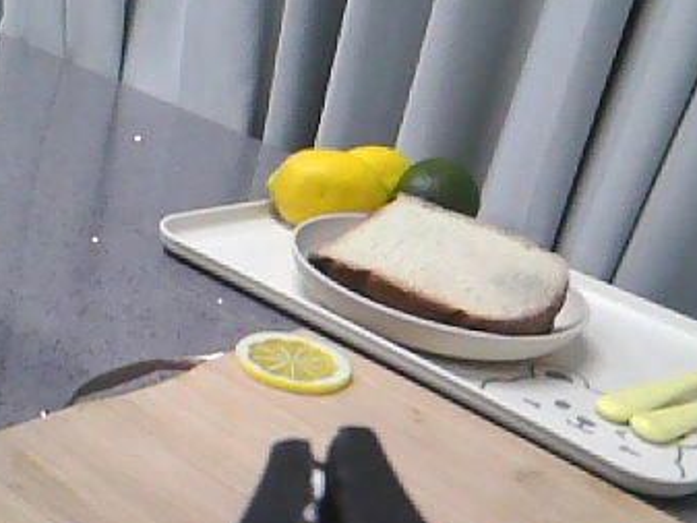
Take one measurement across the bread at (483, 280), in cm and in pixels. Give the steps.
Real size ≈ 13.9 cm
Opposite edges: (346, 231), (560, 308)
Apparent size = √((560 - 346)² + (308 - 231)²) = 227 px
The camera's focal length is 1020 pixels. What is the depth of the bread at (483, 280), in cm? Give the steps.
Distance from the camera = focal length × real size / apparent size = 1020 × 13.9 / 227 = 62.5 cm
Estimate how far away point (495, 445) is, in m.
0.48
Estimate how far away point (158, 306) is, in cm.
58.5
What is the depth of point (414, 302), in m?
0.58
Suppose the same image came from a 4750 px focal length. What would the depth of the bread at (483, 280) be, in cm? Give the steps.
Distance from the camera = focal length × real size / apparent size = 4750 × 13.9 / 227 = 290.9 cm
